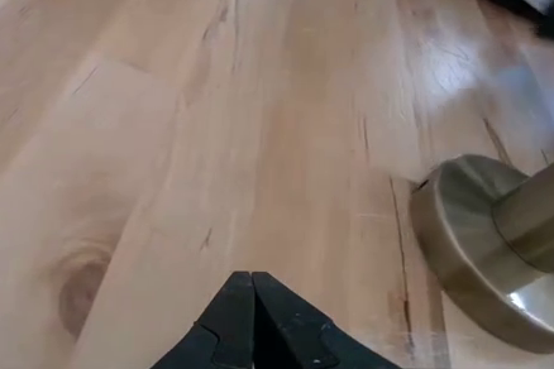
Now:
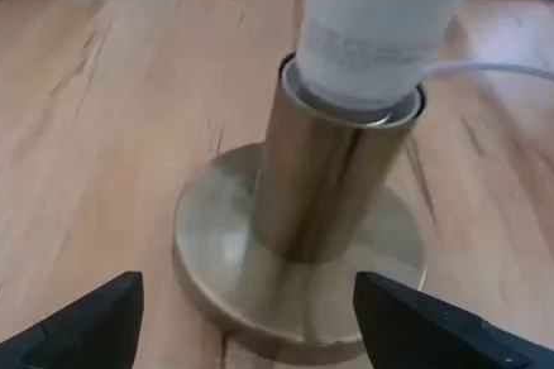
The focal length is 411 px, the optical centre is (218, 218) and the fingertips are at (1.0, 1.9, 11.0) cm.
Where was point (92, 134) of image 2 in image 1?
[253, 90]
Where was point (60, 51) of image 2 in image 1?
out of view
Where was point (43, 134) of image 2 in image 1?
[207, 79]
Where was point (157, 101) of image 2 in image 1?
[304, 72]
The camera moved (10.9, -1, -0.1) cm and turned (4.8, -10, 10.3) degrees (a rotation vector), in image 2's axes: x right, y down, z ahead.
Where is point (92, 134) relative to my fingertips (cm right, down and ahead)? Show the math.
Match in image 1: (253, 90)
Lens distortion: small
Without the rotation = (253, 90) rotated by (-4.8, 10, -10.3) degrees = (304, 113)
Parallax in x = 304 - 92 = 212 px
Pixels from centre = 304 - 218 = 86 px
Depth = (focal length · move right - pixels from centre · move ahead) / parallax = (411 · 10.9 - 86 · (-0.1)) / 212 = (4479.9 - (-8.6)) / 212 = 4488.5 / 212 = 21.2 cm
Right of the camera = (x - centre x) · depth / focal length = (92 - 218) · 21.2 / 411 = -6.5 cm
Down from the camera = (y - centre y) · depth / focal length = (134 - 218) · 21.2 / 411 = -4.3 cm
From the fingertips = (right, down, depth) - fingertips = (-6.5, -4.3, 21.2) - (1.0, 1.9, 11.0) = (-7.5, -6.2, 10.2) cm
Would closing now pinch that exact spot? no
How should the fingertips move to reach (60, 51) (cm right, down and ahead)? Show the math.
Match in image 1: out of view, so can't triangulate
Estimated depth ≈ 25.7 cm
Right of the camera ≈ -10.0 cm
Down from the camera ≈ -10.6 cm
From the fingertips = (right, down, depth) - fingertips = (-10.0, -10.6, 25.7) - (1.0, 1.9, 11.0) = (-11.0, -12.5, 14.7) cm
Would closing now pinch that exact spot? no
